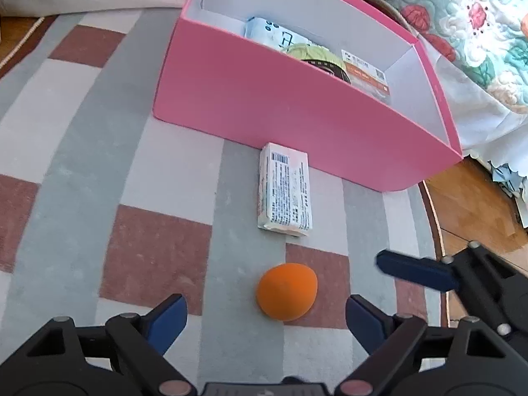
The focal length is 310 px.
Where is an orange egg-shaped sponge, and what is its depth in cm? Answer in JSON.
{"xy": [286, 290], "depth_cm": 20.5}
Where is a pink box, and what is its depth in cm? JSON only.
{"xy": [224, 85], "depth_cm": 20.6}
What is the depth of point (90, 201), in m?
0.194
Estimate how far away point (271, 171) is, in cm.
25.1
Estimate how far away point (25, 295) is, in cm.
15.0
